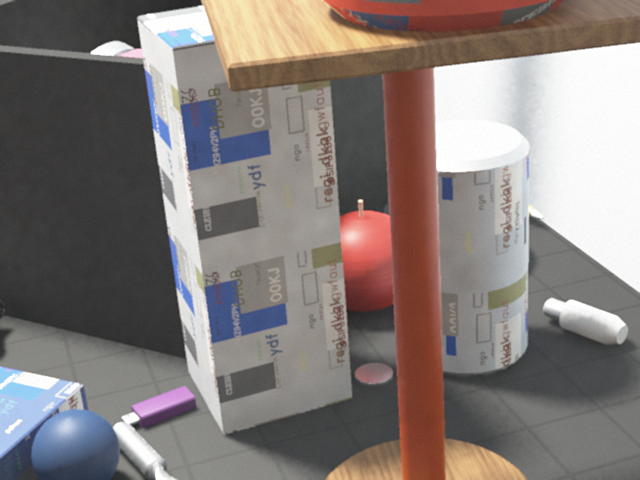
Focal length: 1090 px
In this image, the depth of the plug located at (161, 407) is roughly 552 mm.
Measured from the camera, the can located at (482, 245) is 534 mm away.
Along the camera's viewing axis, the point at (92, 274) is 617 mm out.
The distance from the coin located at (373, 374) to the point at (108, 85) is 204 mm.
The distance between the lens and the point at (83, 234) is 607 mm.
As the crow flies, the point at (283, 229) to the can located at (482, 245) is 101 mm.
From the viewpoint of this photo, the coin located at (373, 374) is 576 mm away.
